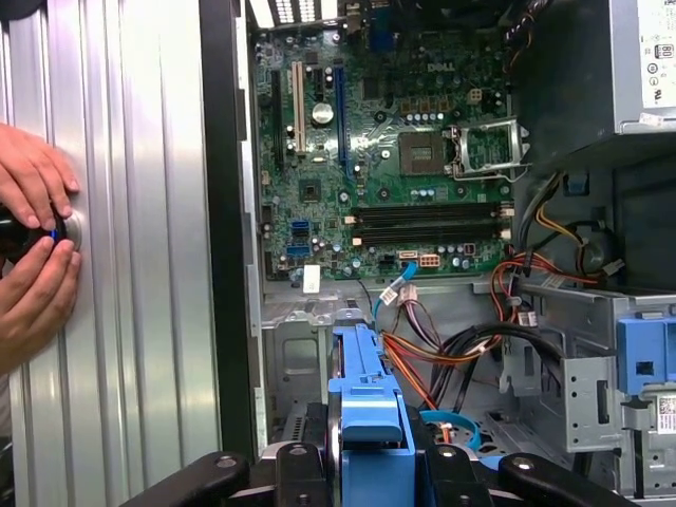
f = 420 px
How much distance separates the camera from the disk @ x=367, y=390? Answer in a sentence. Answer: The distance between the lens and the disk @ x=367, y=390 is 0.136 metres.
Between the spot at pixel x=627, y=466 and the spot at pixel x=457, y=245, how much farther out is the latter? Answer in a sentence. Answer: Relative to the spot at pixel x=627, y=466, the spot at pixel x=457, y=245 is further back by 0.131 metres.
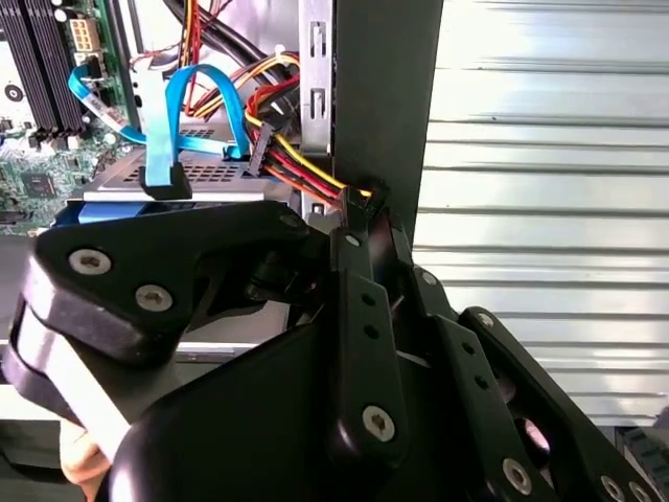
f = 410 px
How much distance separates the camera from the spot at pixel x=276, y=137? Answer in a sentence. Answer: The distance between the lens and the spot at pixel x=276, y=137 is 0.155 metres.
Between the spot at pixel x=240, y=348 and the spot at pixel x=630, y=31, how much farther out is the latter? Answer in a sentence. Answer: Relative to the spot at pixel x=240, y=348, the spot at pixel x=630, y=31 is further back by 0.071 metres.
